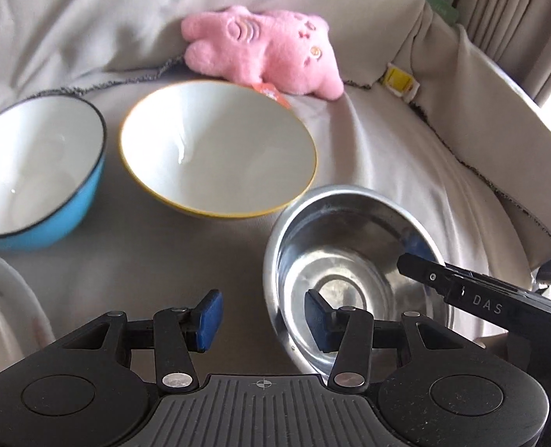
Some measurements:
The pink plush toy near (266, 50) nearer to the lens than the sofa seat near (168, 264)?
no
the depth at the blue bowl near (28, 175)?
0.202 m
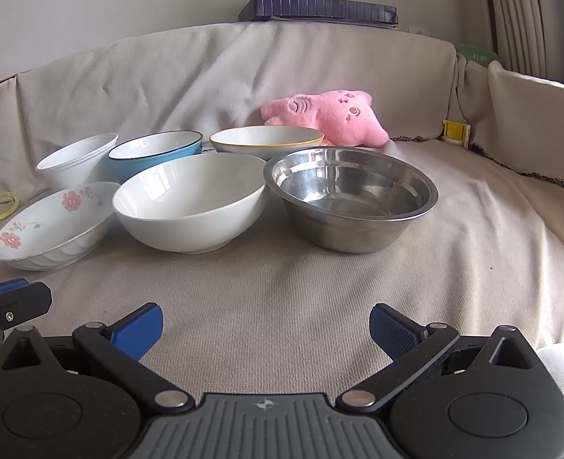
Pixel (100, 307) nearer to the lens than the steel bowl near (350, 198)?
yes
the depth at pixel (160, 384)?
0.059 m
